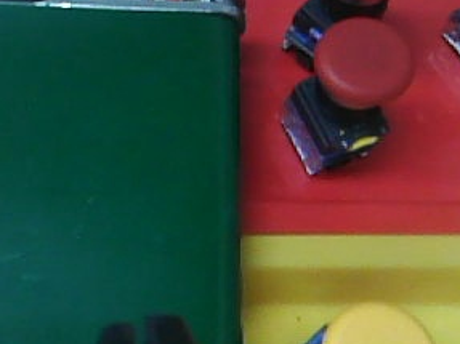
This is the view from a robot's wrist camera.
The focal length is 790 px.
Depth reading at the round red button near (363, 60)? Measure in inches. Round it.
12 in
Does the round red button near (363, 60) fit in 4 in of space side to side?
yes
